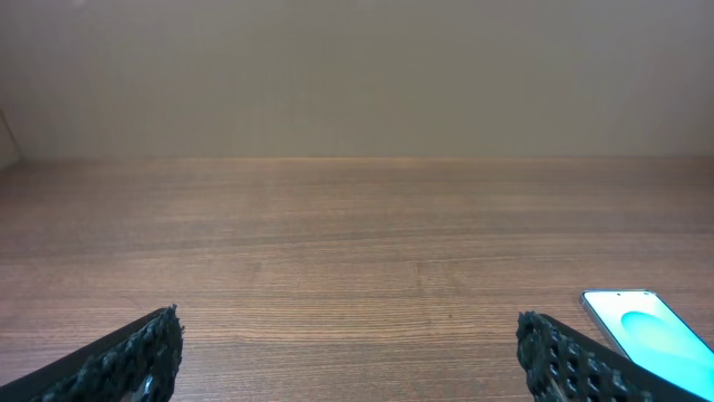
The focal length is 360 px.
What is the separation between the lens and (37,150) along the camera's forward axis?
609 millimetres

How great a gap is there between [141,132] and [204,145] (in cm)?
10.4

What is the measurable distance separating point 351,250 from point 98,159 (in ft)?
1.646

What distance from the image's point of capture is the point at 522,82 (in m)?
0.575

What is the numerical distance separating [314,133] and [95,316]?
0.396 metres

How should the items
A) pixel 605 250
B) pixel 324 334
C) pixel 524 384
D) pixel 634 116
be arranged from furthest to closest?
pixel 634 116, pixel 605 250, pixel 324 334, pixel 524 384

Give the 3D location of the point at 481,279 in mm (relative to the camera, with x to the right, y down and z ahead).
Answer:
(125, 78, 364)

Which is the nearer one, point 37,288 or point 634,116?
point 37,288

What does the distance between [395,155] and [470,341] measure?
1.272 ft

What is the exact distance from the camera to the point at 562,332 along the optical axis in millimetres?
81

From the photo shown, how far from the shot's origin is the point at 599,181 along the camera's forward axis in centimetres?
55.5

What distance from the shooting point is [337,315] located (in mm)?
322

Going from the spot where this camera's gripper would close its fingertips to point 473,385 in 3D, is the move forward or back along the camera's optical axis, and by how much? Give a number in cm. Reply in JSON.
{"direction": "forward", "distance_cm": 16.9}

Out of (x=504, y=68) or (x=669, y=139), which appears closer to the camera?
(x=504, y=68)

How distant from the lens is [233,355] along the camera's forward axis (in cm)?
28.5

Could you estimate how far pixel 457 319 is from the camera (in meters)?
0.317

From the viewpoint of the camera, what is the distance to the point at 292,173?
572mm

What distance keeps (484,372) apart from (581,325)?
0.108 m

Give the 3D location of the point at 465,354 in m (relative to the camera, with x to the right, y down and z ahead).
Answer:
(0.086, 0.121, 0.287)

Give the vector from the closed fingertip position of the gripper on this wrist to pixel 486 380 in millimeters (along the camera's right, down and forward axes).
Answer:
(97, 99, 173)

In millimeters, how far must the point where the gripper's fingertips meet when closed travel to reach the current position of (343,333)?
223

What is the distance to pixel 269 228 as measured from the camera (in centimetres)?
44.1

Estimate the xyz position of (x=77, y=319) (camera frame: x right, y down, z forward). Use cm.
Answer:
(-24.6, 10.3, 31.4)

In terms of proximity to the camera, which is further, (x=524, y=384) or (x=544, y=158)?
(x=544, y=158)

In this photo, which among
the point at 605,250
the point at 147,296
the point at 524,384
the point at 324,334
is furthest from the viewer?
the point at 605,250

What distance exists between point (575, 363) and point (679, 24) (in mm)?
704

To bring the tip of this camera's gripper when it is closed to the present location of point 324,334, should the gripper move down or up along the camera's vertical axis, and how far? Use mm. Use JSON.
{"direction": "down", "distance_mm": 77}
